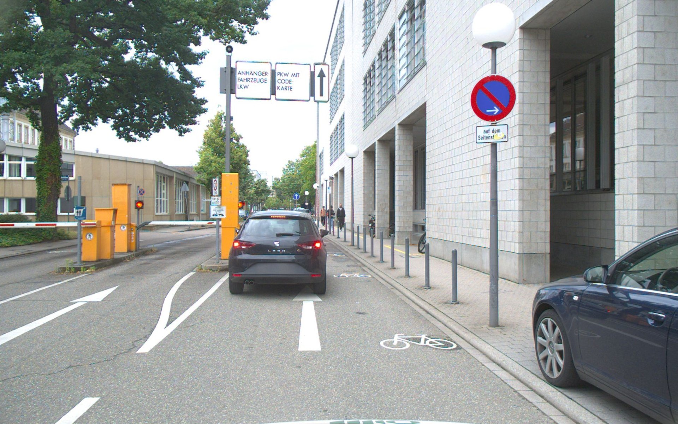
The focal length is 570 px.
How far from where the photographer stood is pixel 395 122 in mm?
23937

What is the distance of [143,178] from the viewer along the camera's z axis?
42940 millimetres

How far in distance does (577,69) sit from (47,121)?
21810 millimetres

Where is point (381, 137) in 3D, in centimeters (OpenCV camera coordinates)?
(179, -331, 2794)

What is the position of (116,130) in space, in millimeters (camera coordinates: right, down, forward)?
(-12516, -4076, 31342)

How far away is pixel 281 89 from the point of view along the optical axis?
54.7 ft

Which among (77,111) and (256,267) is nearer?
(256,267)

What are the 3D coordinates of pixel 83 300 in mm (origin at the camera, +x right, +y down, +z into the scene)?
(-4210, 1421, 9204)

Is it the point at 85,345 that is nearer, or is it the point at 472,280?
the point at 85,345

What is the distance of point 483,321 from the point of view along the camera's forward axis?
7606 mm

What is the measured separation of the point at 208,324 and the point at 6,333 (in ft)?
7.88

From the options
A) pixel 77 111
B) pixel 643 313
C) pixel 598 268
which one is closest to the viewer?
pixel 643 313

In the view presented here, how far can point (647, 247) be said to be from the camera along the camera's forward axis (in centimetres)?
402

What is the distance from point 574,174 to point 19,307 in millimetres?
12994

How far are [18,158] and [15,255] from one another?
27555 millimetres

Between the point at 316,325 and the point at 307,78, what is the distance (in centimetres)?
1066

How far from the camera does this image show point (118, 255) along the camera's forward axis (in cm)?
1671

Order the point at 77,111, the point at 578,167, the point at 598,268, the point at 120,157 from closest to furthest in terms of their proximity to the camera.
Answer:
the point at 598,268 → the point at 578,167 → the point at 77,111 → the point at 120,157

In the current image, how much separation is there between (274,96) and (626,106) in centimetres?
1076

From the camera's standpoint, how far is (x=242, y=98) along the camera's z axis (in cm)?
1653

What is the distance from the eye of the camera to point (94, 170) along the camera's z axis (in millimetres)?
42579

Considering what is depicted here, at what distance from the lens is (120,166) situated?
4276cm

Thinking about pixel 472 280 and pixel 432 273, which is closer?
pixel 472 280
